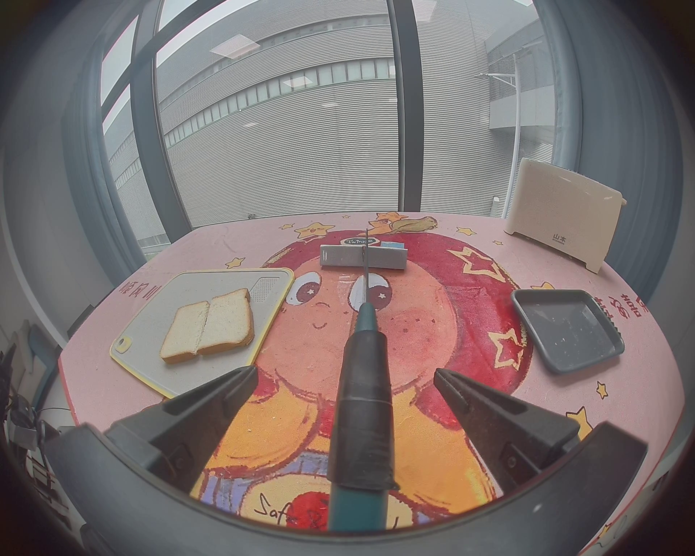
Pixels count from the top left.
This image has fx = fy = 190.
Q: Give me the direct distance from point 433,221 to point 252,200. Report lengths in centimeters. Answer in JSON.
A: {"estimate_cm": 96.3}
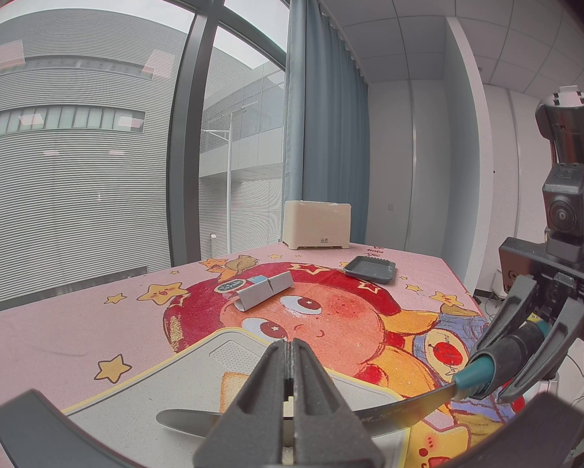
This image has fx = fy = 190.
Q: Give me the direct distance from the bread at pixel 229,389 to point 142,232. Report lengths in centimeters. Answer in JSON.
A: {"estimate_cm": 78.7}
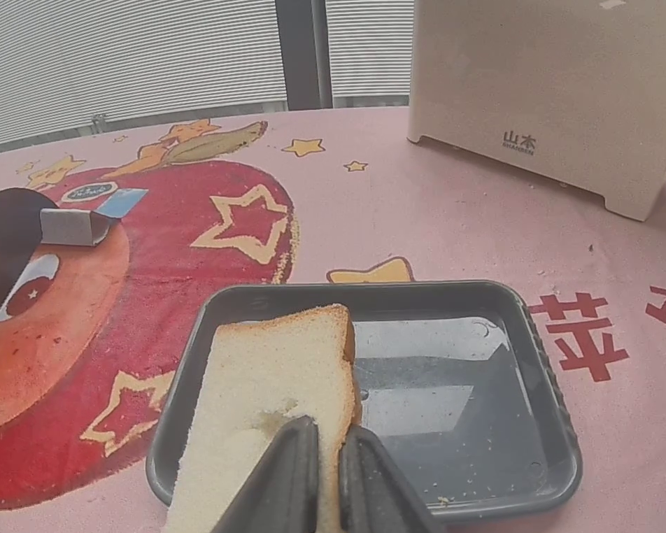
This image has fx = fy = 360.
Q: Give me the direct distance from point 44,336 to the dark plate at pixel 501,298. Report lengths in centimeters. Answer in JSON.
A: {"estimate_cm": 25.7}
